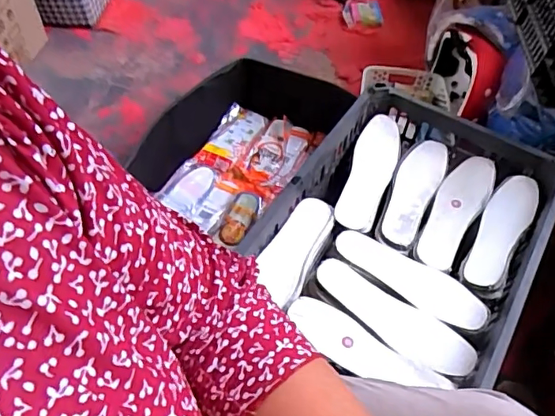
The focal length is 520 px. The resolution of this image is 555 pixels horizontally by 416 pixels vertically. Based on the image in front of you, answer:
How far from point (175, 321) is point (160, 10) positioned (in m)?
1.478

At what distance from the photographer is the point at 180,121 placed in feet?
3.431

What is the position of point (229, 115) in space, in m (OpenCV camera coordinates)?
(-0.109, -0.208, 1.177)

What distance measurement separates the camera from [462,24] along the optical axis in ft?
3.820

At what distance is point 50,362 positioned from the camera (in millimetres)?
205

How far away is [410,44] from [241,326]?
1.245 m

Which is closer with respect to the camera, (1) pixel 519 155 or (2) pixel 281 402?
(2) pixel 281 402

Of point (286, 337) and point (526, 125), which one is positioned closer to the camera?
point (286, 337)

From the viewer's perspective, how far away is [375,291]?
729mm

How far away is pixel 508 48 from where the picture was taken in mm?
1107

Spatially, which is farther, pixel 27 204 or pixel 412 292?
pixel 412 292

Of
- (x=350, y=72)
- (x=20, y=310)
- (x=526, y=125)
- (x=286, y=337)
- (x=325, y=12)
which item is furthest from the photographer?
(x=325, y=12)

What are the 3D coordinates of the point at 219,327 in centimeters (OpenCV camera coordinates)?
(-3.6, 7.5, 32.4)

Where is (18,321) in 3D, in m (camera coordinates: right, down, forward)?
(-0.097, 0.043, 0.196)

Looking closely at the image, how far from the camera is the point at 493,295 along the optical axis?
0.733 m

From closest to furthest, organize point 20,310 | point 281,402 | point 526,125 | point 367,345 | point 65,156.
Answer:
point 20,310 < point 65,156 < point 281,402 < point 367,345 < point 526,125

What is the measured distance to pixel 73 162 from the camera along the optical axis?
224mm

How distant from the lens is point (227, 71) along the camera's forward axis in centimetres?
105.8

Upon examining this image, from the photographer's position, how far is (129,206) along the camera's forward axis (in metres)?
0.269

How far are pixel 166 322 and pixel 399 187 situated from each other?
60.6cm

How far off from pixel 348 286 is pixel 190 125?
54.5 cm

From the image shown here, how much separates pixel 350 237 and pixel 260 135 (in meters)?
0.437

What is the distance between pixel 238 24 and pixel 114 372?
1461mm
